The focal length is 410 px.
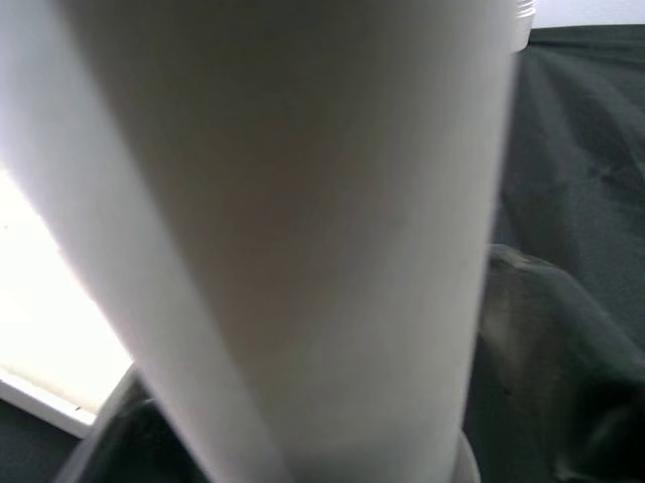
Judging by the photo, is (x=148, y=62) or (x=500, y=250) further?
(x=500, y=250)

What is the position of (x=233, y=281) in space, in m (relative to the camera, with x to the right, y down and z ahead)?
(-0.009, 0.004, 0.041)

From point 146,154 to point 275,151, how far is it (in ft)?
0.041

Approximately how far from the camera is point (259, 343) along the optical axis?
0.047 meters

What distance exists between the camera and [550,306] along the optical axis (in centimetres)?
6.1

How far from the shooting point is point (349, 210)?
3.9cm

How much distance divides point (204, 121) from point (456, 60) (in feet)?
0.077

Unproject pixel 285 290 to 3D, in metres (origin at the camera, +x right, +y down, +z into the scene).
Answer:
(-0.004, 0.006, 0.042)

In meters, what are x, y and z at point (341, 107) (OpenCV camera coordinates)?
(0.001, -0.011, 0.034)

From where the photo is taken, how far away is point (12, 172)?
67mm

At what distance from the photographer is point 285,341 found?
0.154 ft

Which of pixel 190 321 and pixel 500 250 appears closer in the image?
pixel 190 321

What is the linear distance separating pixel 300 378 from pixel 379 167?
0.098 feet

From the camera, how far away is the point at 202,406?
6.1cm

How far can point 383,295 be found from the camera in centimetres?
4.5

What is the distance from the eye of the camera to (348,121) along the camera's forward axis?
34mm

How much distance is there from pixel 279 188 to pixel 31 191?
1.84 inches

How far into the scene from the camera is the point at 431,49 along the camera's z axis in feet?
0.116

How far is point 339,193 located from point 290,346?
0.066 ft

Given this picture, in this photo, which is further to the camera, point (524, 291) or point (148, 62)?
point (524, 291)
